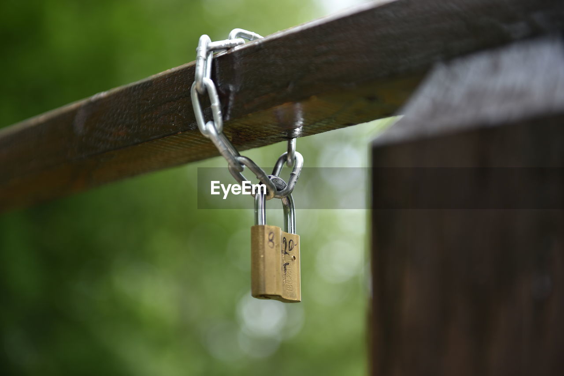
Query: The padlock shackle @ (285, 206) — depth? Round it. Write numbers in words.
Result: Sixty-six centimetres.
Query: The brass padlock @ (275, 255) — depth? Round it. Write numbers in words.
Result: Sixty centimetres.
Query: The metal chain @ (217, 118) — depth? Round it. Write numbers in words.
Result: Fifty-seven centimetres.
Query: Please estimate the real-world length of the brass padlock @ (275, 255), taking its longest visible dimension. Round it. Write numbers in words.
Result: Eight centimetres.
